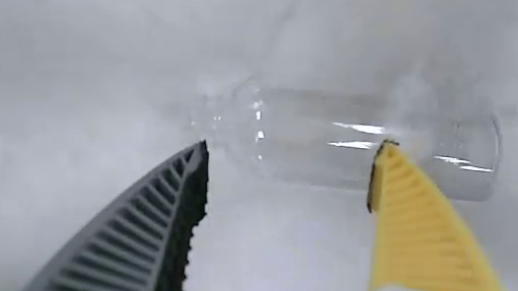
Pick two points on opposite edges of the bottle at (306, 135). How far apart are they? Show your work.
Real size ≈ 13.3 cm
Edge pixels: (191, 121), (499, 161)
Size in the image = √((499 − 191)² + (161 − 121)²) = 311 px
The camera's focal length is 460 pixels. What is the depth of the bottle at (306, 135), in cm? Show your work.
Distance = focal length × real size ÷ size in the image = 460 × 13.3 ÷ 311 = 19.7 cm
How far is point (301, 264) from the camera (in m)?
0.202
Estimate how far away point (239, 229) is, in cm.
19.9
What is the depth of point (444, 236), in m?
0.094
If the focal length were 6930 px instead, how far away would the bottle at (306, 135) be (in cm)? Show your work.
Distance = focal length × real size ÷ size in the image = 6930 × 13.3 ÷ 311 = 296.4 cm
